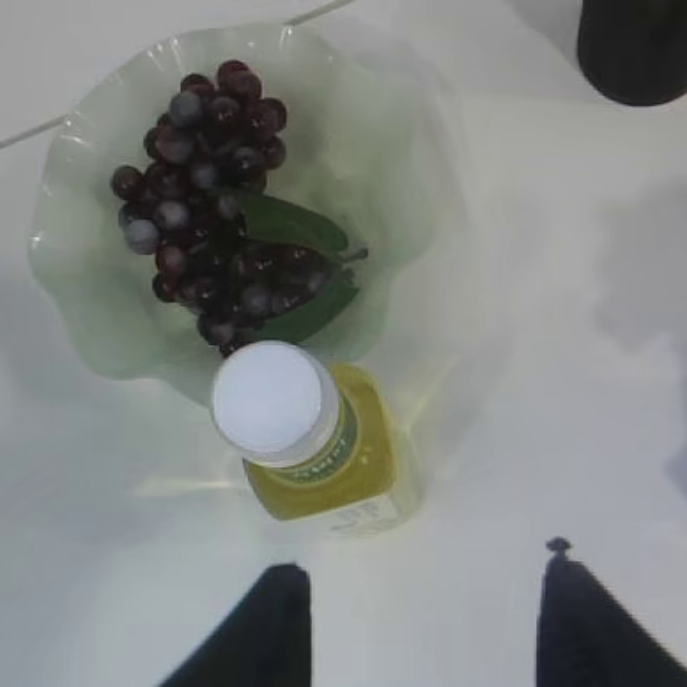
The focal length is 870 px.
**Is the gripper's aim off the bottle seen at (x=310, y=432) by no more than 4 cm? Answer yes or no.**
no

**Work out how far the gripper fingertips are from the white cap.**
17.2 cm

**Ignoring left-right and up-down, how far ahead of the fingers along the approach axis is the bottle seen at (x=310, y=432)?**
15.9 cm

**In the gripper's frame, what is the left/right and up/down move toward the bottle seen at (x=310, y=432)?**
left: 3.5 cm; down: 4.0 cm

